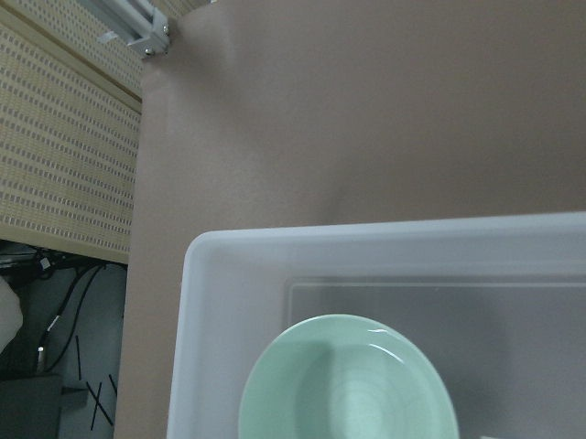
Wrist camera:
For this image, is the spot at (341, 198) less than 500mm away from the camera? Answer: yes
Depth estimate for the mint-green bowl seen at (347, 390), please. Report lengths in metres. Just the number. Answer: 0.270
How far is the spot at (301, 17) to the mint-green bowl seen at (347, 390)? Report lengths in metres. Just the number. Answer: 0.289
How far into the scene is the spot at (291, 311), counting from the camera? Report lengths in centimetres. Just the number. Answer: 29.6
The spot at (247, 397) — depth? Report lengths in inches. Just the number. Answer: 9.9
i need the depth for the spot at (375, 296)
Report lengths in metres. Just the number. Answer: 0.273
